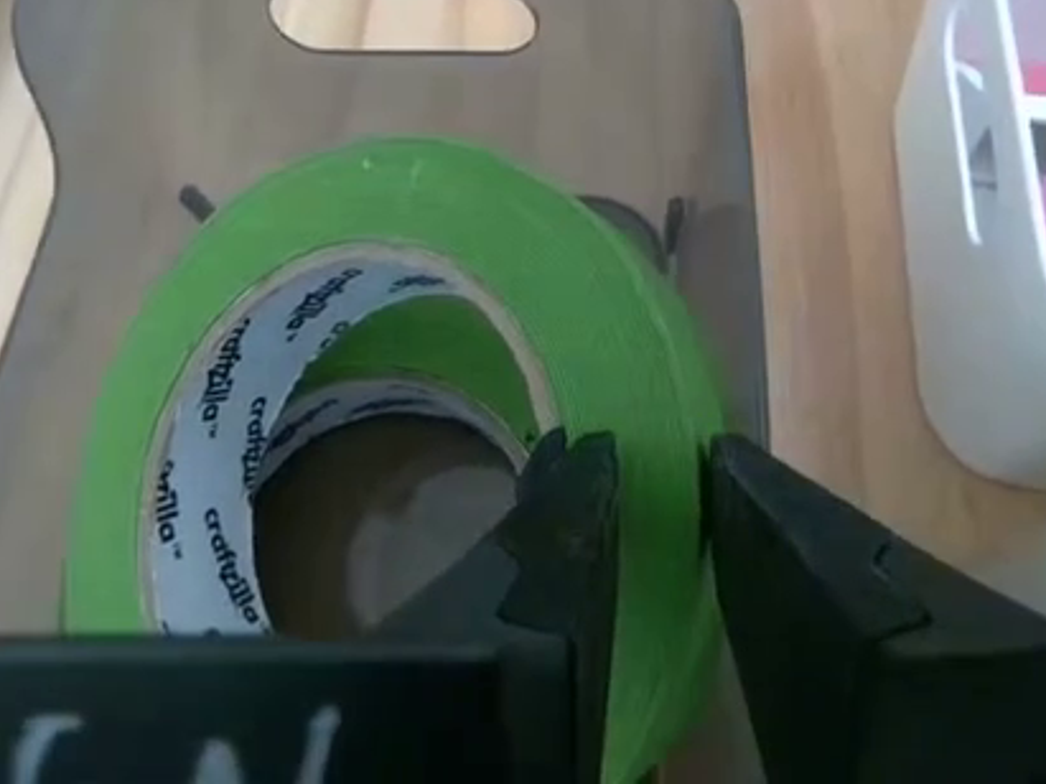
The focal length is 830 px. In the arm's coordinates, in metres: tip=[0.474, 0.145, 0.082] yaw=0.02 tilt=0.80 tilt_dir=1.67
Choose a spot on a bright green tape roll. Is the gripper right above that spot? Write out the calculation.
Bright green tape roll: pixel (395, 352)
Going straight down, the gripper lands at: (668, 478)
Gap right in the image ~ -0.050 m
Gap up in the image ~ 0.034 m
Image right, in the arm's axes = (cos(yaw), sin(yaw)) = (cos(0.02), sin(0.02)) = (1.000, 0.020)
Image up, in the arm's axes = (-sin(yaw), cos(yaw)) = (-0.020, 1.000)
Move = gap right * image right + gap up * image up = -0.050 * (1.000, 0.020) + 0.034 * (-0.020, 1.000) = (-0.051, 0.033) m
Target = tip + move = (0.474, 0.145) + (-0.051, 0.033) = (0.423, 0.178) m
Distance to move = sqrt((-0.051)**2 + 0.033**2) = 0.061 m
Lined up (within 0.02 m)? 0.061 >= 0.02, so no
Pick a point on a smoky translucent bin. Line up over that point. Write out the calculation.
Smoky translucent bin: pixel (103, 57)
Going straight down, the gripper lands at: (668, 478)
Gap right in the image ~ -0.169 m
Gap up in the image ~ 0.157 m
Image right, in the arm's axes = (cos(yaw), sin(yaw)) = (cos(0.02), sin(0.02)) = (1.000, 0.020)
Image up, in the arm's axes = (-sin(yaw), cos(yaw)) = (-0.020, 1.000)
Move = gap right * image right + gap up * image up = -0.169 * (1.000, 0.020) + 0.157 * (-0.020, 1.000) = (-0.172, 0.154) m
Target = tip + move = (0.474, 0.145) + (-0.172, 0.154) = (0.302, 0.299) m
Distance to move = sqrt((-0.172)**2 + 0.154**2) = 0.231 m
Already lined up (within 0.02 m)? 0.231 >= 0.02, so no
